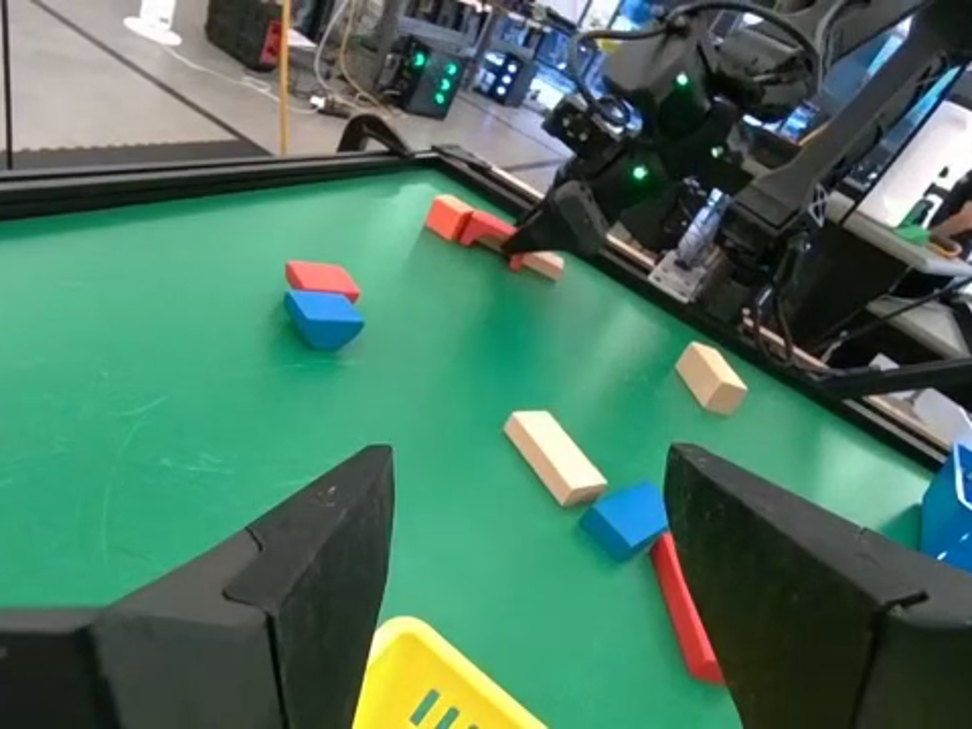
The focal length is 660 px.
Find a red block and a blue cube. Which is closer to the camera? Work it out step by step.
Red block: pixel (312, 276), depth ≈ 39.7 cm
Blue cube: pixel (622, 519), depth ≈ 34.1 cm
Depths: 34.1 < 39.7
Closer to the camera: blue cube
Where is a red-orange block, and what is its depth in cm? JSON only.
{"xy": [452, 211], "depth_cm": 57.5}
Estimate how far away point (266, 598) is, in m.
0.061
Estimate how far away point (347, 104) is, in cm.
385.4
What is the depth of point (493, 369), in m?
0.442
